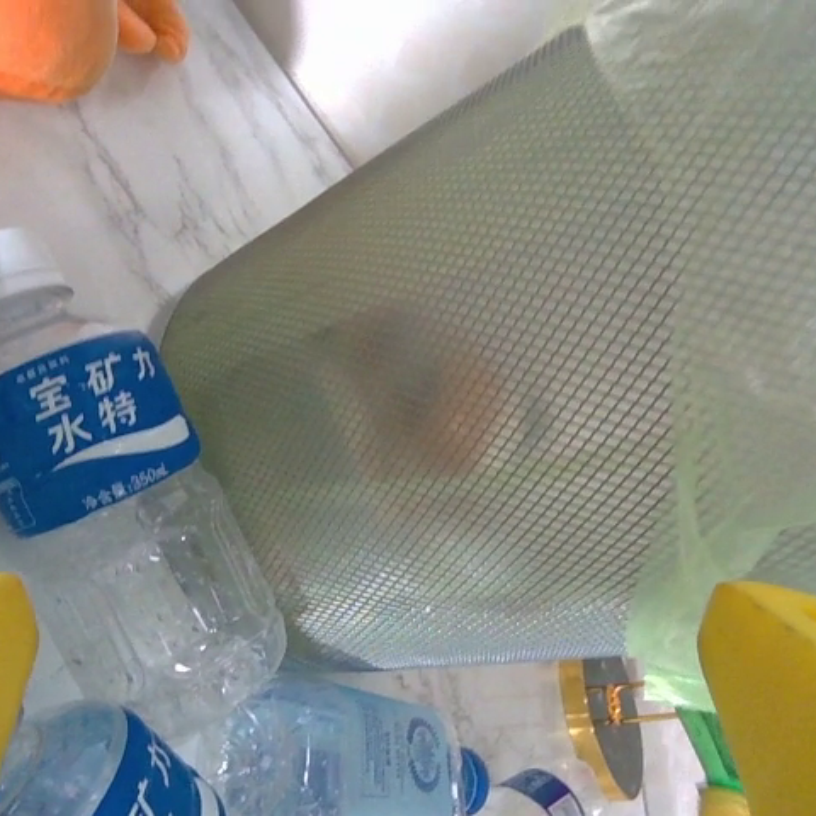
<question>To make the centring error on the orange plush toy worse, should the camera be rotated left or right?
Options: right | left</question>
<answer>right</answer>
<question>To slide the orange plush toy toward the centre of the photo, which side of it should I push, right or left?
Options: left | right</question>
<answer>left</answer>
